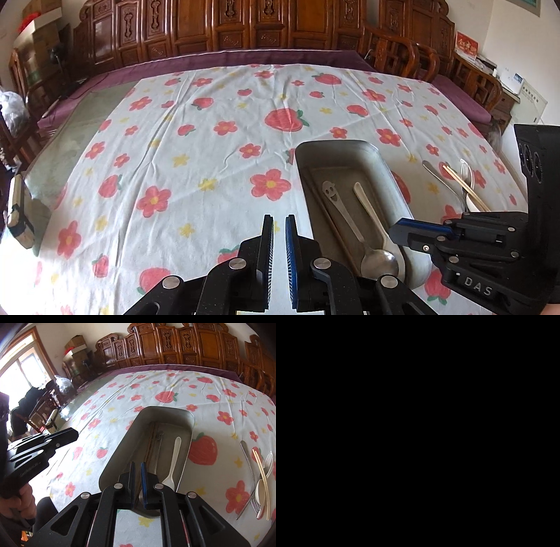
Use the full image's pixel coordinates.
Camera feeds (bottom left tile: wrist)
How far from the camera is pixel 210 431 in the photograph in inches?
8.38

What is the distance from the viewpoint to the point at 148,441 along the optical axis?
0.810 ft

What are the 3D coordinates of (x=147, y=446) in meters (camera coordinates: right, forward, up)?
(0.022, 0.240, -0.016)

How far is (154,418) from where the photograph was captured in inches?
10.26

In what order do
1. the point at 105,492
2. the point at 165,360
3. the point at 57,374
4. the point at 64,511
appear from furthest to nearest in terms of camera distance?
1. the point at 57,374
2. the point at 165,360
3. the point at 105,492
4. the point at 64,511

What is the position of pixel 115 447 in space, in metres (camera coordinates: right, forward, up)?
(-0.055, 0.266, -0.021)

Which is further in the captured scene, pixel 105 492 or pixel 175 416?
pixel 175 416

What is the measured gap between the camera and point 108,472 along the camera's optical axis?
0.585 feet

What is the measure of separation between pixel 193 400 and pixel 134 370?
98.6 centimetres

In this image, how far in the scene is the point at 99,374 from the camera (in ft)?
4.771

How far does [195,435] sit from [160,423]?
0.093 meters

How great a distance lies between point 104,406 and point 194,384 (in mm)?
387

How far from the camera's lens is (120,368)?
1317 millimetres

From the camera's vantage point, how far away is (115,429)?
0.311m

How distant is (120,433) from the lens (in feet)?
0.953

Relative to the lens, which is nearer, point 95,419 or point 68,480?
point 68,480

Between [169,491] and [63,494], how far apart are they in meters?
0.297
